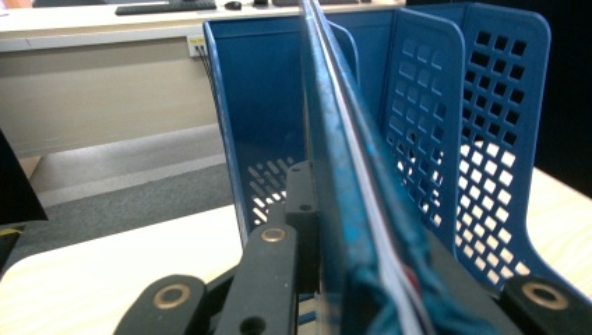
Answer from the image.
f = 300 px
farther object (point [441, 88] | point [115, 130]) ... point [115, 130]
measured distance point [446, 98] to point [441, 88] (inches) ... 0.4
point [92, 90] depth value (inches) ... 48.8
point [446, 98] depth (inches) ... 9.2
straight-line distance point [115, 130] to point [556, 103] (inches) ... 70.5
